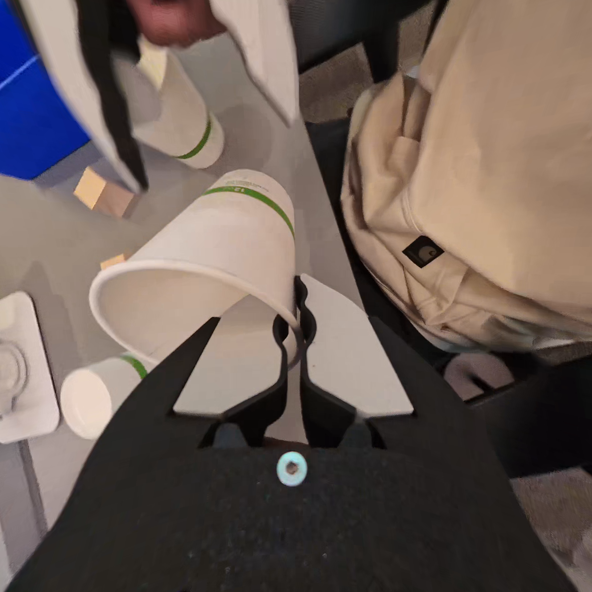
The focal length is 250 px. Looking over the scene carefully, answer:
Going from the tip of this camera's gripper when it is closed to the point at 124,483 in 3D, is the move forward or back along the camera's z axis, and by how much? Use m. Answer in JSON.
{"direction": "back", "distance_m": 0.093}

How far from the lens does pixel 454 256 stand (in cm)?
26.7

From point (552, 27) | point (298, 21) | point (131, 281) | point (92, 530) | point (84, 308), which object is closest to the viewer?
point (92, 530)

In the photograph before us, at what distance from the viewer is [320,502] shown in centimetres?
4.4

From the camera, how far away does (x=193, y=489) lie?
0.05 m

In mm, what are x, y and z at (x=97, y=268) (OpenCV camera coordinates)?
(-288, -40, 361)

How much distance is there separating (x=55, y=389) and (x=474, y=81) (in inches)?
26.03

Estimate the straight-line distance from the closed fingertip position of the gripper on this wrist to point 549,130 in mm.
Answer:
240

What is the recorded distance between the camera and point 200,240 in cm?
9.2

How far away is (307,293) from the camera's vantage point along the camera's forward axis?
0.11m

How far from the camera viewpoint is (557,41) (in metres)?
0.18

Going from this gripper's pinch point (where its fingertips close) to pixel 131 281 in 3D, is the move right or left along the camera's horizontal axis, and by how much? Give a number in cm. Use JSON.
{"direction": "left", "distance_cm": 7.1}

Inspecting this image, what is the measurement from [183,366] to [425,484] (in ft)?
0.22

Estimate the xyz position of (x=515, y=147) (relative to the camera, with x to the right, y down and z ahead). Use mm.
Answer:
(193, -130, 218)

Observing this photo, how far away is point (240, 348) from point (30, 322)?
0.51 meters

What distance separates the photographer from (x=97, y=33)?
0.11 m

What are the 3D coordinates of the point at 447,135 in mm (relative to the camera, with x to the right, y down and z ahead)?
(155, -164, 254)

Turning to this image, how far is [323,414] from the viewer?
0.231ft

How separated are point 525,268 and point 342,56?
1.15 m

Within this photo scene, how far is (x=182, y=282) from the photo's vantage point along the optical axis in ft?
0.45

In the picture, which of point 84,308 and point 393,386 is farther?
point 84,308

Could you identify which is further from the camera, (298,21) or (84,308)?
(84,308)

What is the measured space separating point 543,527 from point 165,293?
1407 millimetres

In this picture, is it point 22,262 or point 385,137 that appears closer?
point 385,137

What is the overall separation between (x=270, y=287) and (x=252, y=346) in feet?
0.07

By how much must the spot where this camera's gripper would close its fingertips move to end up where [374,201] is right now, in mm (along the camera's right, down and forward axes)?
(102, -112, 176)

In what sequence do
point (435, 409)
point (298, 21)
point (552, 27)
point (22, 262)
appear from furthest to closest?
point (22, 262) > point (298, 21) > point (552, 27) > point (435, 409)
